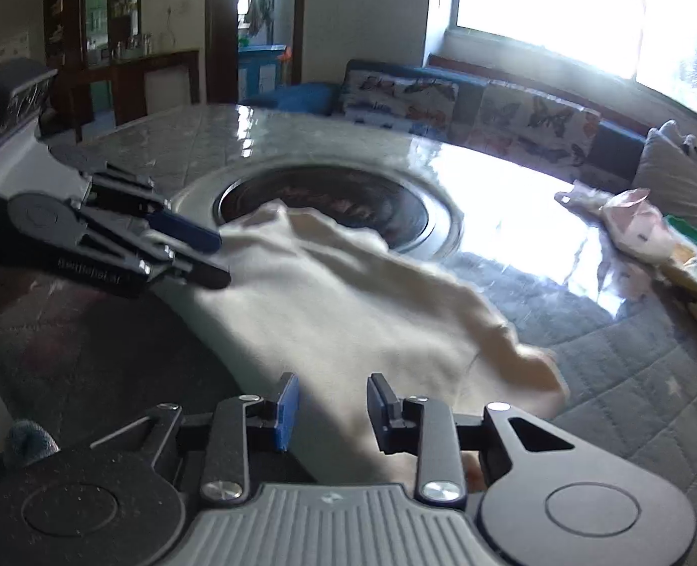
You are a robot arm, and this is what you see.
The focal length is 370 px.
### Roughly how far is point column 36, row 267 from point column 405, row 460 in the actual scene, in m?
I'd say 0.19 metres.

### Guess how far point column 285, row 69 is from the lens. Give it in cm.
I'd estimate 344 centimetres.

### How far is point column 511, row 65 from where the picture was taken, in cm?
200 centimetres.

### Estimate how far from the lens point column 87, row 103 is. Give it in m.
That's 3.06 metres.

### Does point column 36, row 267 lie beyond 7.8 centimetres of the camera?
yes

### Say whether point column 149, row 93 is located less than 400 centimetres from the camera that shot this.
yes

